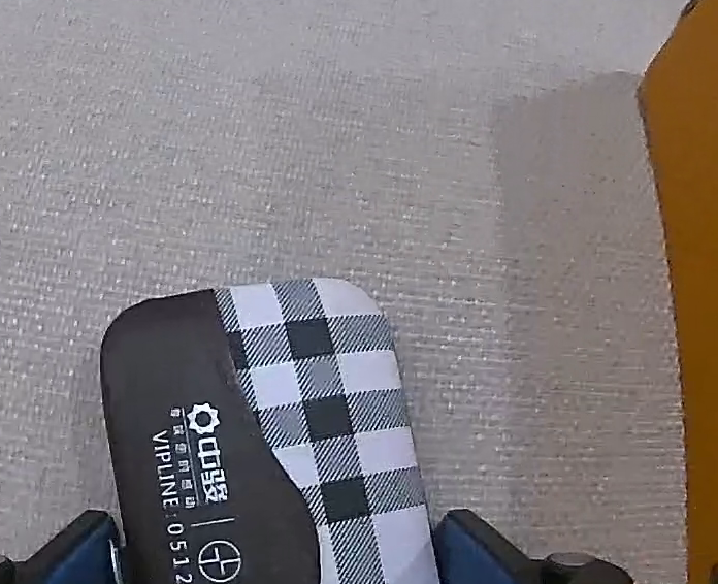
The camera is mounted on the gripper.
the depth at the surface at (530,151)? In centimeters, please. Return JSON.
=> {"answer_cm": 22.4}
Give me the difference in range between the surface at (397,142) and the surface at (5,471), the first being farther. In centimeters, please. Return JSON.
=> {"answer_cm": 5.4}
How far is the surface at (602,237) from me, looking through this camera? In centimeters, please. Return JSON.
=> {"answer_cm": 21.8}
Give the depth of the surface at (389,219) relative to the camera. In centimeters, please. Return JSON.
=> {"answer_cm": 20.5}
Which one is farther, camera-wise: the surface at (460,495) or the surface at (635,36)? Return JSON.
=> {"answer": "surface at (635,36)"}
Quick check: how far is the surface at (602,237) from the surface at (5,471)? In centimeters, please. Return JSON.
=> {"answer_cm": 17.3}
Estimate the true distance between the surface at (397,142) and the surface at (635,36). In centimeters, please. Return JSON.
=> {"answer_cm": 11.3}
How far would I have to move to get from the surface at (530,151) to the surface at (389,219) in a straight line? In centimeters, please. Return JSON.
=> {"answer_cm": 5.3}
